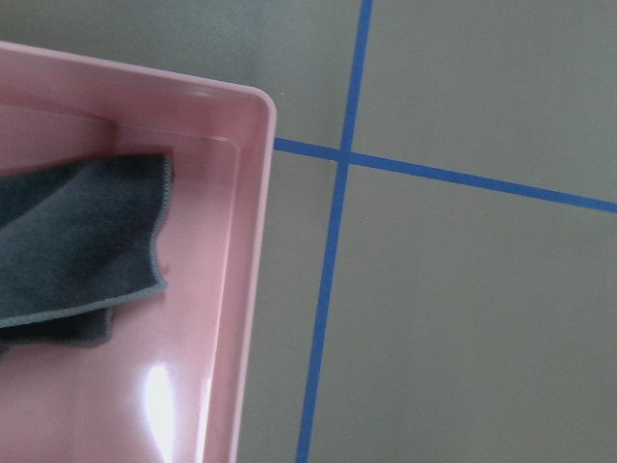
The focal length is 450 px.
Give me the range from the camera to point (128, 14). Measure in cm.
33 cm
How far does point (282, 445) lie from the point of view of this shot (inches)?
14 in
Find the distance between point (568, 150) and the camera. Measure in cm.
43 cm
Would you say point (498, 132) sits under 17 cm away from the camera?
no
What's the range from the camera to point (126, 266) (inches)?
12 in
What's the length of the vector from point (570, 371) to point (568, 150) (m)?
0.21 m
